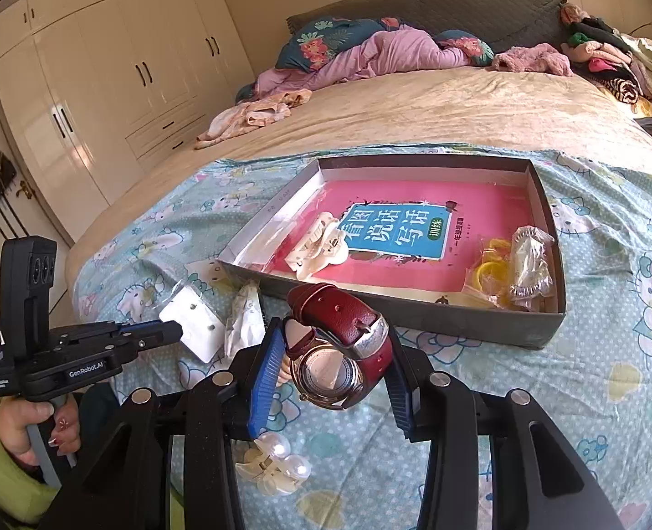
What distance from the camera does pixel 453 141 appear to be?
0.41 m

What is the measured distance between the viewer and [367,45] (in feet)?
3.63

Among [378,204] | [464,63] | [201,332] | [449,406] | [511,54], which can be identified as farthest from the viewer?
[464,63]

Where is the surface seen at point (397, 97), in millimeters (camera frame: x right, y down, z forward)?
(222, -516, 733)

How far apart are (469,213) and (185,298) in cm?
28.8

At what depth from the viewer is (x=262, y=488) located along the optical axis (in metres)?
0.14

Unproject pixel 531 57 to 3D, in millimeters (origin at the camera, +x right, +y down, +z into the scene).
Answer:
(972, -975, 763)

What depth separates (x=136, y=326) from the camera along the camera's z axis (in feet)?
0.60

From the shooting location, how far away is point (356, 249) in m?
0.28

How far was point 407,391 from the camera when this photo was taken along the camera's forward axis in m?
0.08

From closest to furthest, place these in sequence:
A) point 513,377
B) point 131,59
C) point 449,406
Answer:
point 449,406
point 513,377
point 131,59

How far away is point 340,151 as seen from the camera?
47.9 centimetres

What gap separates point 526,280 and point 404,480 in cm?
15.2

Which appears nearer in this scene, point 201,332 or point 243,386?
point 243,386

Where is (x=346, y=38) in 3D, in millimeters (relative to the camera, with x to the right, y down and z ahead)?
(101, -1167, 1093)

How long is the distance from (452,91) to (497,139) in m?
0.42

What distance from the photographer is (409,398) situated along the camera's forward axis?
74 millimetres

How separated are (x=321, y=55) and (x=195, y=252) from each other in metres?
1.29

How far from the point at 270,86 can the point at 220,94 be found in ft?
4.51

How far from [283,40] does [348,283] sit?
108.89 inches

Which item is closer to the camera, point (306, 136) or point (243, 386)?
point (243, 386)

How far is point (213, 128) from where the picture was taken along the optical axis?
39.61 inches

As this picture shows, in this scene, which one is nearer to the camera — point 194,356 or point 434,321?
point 434,321
